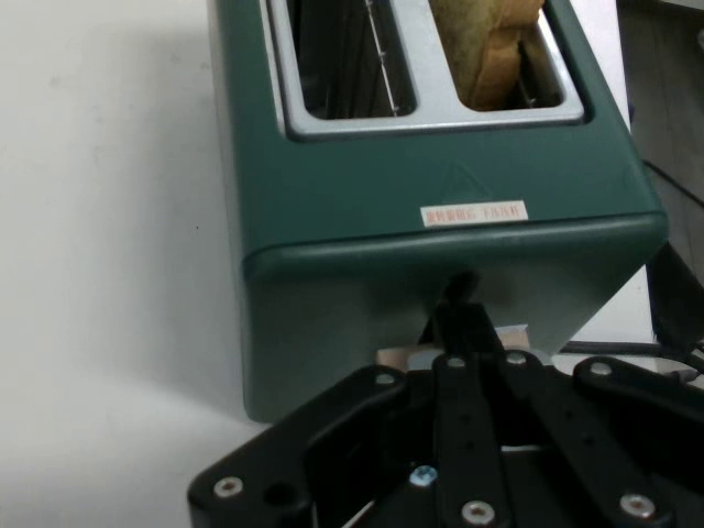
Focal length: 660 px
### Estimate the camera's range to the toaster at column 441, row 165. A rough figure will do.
0.19 m

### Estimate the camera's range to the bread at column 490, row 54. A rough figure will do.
0.23 m

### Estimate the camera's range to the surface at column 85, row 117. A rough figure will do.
0.39 m

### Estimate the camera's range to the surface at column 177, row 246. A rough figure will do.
0.35 m

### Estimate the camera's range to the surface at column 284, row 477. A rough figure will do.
0.11 m

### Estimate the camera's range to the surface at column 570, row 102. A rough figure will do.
0.21 m

